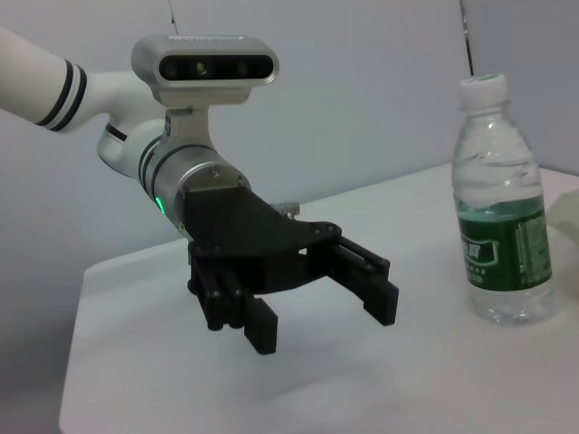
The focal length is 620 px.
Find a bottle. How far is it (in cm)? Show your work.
Location: (499, 204)
Opposite edges: (483, 76), (514, 324)
Span in the image = √((514 − 483)² + (324 − 76)²) = 250 px
Actual span ≈ 18.1 cm
Distance = focal length × actual span / span in the image = 620 × 18.1 / 250 = 44.9 cm
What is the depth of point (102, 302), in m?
0.697
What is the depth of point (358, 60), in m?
0.890
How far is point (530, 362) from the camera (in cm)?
41.4
